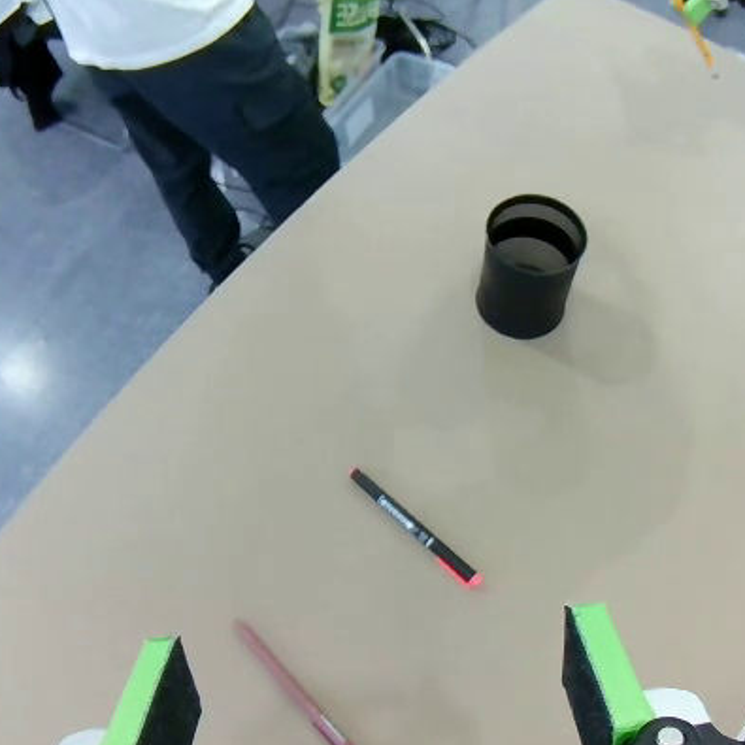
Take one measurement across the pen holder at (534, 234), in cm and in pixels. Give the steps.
Actual size ≈ 7.4 cm
Edge pixels: (483, 260), (574, 273)
Size in the image = √((574 - 483)² + (273 - 260)²) = 92 px
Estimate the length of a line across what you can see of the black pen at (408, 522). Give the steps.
Actual size ≈ 13.5 cm
Edge pixels: (352, 471), (478, 585)
Size in the image = √((478 - 352)² + (585 - 471)²) = 170 px
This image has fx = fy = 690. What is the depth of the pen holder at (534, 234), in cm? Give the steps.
Depth = focal length × actual size / size in the image = 690 × 7.4 / 92 = 55.5 cm
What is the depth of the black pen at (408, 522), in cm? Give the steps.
Depth = focal length × actual size / size in the image = 690 × 13.5 / 170 = 54.8 cm
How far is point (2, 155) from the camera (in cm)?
207.7
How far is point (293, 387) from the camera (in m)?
0.591
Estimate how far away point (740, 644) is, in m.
0.482
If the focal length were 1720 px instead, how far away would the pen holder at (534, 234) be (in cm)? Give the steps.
Depth = focal length × actual size / size in the image = 1720 × 7.4 / 92 = 138.3 cm
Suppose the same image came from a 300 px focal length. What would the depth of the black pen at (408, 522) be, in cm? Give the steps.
Depth = focal length × actual size / size in the image = 300 × 13.5 / 170 = 23.8 cm
